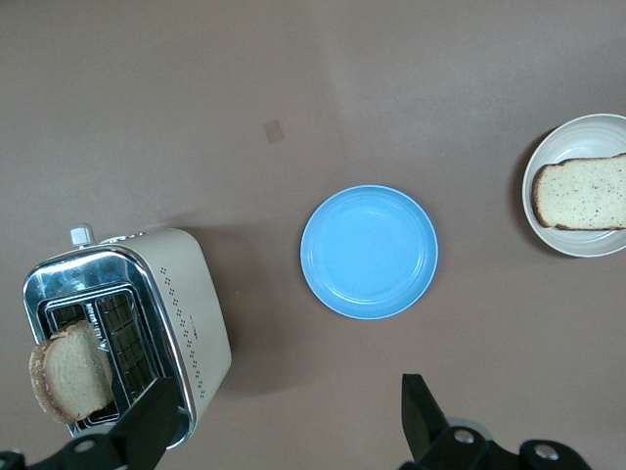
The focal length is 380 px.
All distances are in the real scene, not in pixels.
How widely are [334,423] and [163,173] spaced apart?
0.477m

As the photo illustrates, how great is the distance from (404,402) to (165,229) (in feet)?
1.575

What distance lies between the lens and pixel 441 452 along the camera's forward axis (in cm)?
9.7

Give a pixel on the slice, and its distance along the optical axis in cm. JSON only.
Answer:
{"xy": [70, 372], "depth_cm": 39.8}

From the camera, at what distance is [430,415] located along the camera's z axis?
0.116m

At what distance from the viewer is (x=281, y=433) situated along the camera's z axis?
2.037 feet

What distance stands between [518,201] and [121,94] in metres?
0.605

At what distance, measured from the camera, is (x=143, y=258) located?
1.355 feet

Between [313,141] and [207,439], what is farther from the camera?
[207,439]

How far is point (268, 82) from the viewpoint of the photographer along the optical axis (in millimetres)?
544

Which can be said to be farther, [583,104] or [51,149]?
[51,149]

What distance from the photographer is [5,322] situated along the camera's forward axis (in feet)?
2.007

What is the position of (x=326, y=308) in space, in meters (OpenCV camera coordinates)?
(0.016, 0.108, 0.587)

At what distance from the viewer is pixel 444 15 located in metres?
0.523

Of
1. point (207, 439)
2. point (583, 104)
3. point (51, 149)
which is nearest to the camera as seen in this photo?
point (583, 104)

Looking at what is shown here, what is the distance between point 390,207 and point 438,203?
2.91 inches

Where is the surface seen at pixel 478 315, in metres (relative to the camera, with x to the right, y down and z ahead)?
(0.250, 0.118, 0.580)

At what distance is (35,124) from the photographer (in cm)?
56.5
